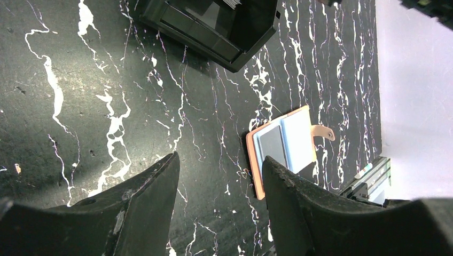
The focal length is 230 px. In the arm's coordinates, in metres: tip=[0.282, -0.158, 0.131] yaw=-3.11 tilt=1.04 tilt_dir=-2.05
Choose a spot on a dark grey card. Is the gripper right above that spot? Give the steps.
Dark grey card: at (272, 146)
Where the gripper would land: (147, 145)
Error right in the image ≈ 0.188 m
Error up in the image ≈ -0.012 m
Image right, in the arm's axes = (cos(yaw), sin(yaw)) = (cos(-3.11), sin(-3.11)) = (-1.000, -0.032)
Image up, in the arm's axes = (-sin(yaw), cos(yaw)) = (0.032, -1.000)
Move = error right * image right + error up * image up = 0.188 * (-1.000, -0.032) + (-0.012) * (0.032, -1.000) = (-0.188, 0.006) m
Target = tip + move = (0.282, -0.158) + (-0.188, 0.006) = (0.094, -0.152) m
Distance to move = sqrt((-0.188)^2 + 0.006^2) = 0.188 m
Lined up (within 0.02 m)? 0.188 >= 0.02, so no
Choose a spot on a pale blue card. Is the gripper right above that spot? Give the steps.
Pale blue card: at (298, 141)
Where the gripper would land: (147, 145)
Error right in the image ≈ 0.254 m
Error up in the image ≈ -0.008 m
Image right, in the arm's axes = (cos(yaw), sin(yaw)) = (cos(-3.11), sin(-3.11)) = (-1.000, -0.032)
Image up, in the arm's axes = (-sin(yaw), cos(yaw)) = (0.032, -1.000)
Move = error right * image right + error up * image up = 0.254 * (-1.000, -0.032) + (-0.008) * (0.032, -1.000) = (-0.254, 0.000) m
Target = tip + move = (0.282, -0.158) + (-0.254, 0.000) = (0.028, -0.158) m
Distance to move = sqrt((-0.254)^2 + 0.000^2) = 0.254 m
Lined up (within 0.02 m)? 0.254 >= 0.02, so no
